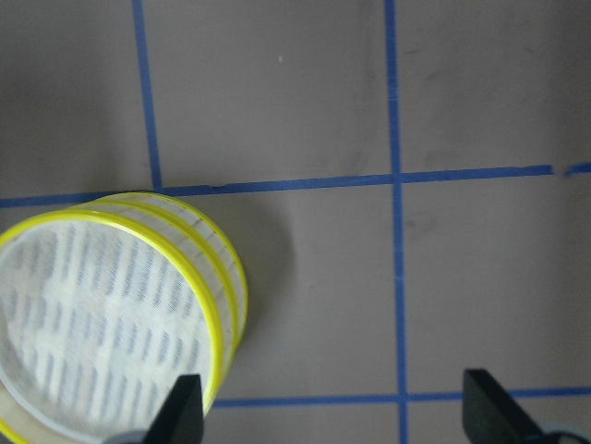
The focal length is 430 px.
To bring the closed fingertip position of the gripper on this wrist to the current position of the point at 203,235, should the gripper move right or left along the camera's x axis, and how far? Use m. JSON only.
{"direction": "left", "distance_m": 0.100}

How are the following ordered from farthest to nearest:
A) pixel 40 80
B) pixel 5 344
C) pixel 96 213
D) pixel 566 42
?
pixel 40 80 → pixel 566 42 → pixel 5 344 → pixel 96 213

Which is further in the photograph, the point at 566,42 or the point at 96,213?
the point at 566,42

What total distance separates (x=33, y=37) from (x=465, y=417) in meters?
0.49

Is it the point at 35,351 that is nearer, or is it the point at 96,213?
the point at 96,213

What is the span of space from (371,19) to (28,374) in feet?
1.46

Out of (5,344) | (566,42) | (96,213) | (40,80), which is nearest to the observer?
(96,213)

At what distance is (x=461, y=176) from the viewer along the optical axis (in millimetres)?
425

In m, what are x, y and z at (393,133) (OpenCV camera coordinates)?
(0.091, -0.084, 0.421)

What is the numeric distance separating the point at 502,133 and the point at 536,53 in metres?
0.08

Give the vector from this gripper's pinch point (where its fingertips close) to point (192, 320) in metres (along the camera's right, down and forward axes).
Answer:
(-0.104, 0.026, 0.205)

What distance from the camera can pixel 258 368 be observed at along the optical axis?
46.9 centimetres

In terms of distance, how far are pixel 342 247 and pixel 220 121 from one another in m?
0.18

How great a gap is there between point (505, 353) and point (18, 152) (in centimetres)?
55.3

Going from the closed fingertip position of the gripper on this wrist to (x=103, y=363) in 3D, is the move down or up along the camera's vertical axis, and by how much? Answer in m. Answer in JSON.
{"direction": "down", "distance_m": 0.066}

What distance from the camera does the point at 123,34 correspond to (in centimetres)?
41.6

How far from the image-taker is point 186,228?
14.77 inches

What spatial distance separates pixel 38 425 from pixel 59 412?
0.02 metres

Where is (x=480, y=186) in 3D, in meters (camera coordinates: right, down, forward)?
(0.179, -0.033, 0.426)

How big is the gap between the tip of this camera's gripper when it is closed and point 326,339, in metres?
0.31

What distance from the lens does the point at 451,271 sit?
1.450 ft

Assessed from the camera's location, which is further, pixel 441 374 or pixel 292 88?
pixel 441 374

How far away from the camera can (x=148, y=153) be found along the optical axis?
1.423 ft

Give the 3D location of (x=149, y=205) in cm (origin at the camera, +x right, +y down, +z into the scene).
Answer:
(-13.6, -1.2, 38.2)

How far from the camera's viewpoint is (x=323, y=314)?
1.493 feet

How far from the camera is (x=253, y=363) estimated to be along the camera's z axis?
0.47 metres

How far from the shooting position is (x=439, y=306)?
1.472 ft
